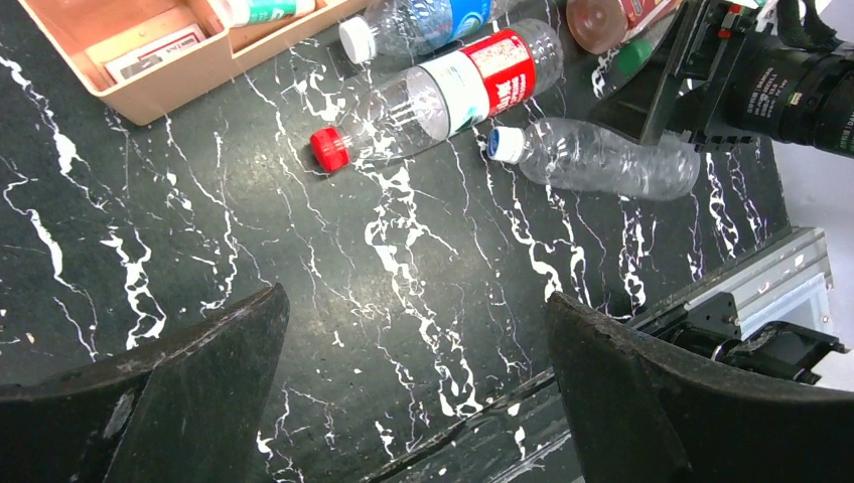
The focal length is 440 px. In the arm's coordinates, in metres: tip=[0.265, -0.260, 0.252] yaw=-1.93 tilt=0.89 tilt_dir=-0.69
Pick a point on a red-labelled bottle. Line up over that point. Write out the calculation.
Red-labelled bottle: pixel (443, 91)
Spot straight below the gripper: (316, 256)
Offset right in the image: about 0.088 m
Offset up in the image: about 0.129 m
Image right, in the arm's axes = (cos(yaw), sin(yaw)) = (cos(-1.93), sin(-1.93)) = (-0.352, -0.936)
Image up, in the arm's axes = (-sin(yaw), cos(yaw)) = (0.936, -0.352)
Move = offset right * image right + offset up * image up = 0.088 * (-0.352, -0.936) + 0.129 * (0.936, -0.352) = (0.090, -0.128) m
New position = tip + move = (0.265, -0.260) + (0.090, -0.128) = (0.355, -0.388) m
Length of the move = sqrt(0.090^2 + (-0.128)^2) = 0.156 m
Already lined up (within 0.02 m)? 0.156 >= 0.02, so no
